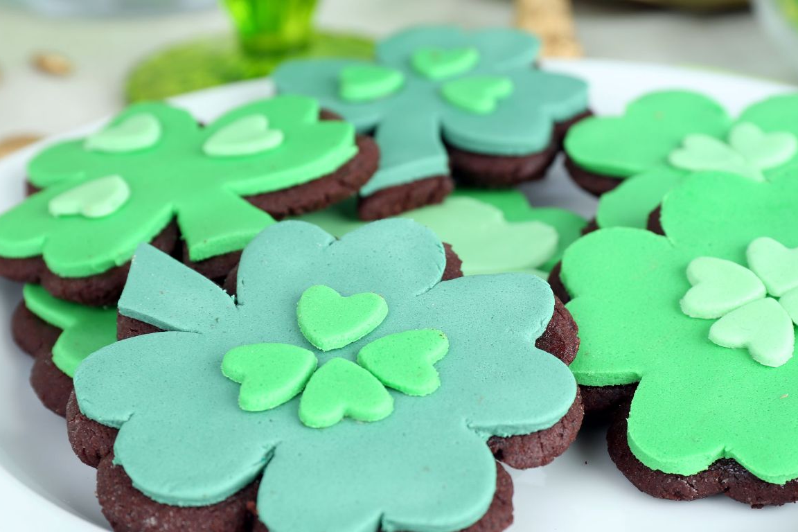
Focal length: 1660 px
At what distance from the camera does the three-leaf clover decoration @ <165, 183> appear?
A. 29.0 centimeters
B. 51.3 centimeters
A

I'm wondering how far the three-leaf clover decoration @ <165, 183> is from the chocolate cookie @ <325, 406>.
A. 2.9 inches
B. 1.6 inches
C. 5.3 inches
A

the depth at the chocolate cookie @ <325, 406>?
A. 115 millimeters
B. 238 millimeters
B

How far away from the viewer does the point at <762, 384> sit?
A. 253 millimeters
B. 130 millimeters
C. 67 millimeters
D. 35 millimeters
A

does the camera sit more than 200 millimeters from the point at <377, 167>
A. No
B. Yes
B

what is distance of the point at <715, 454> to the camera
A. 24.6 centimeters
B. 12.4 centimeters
A

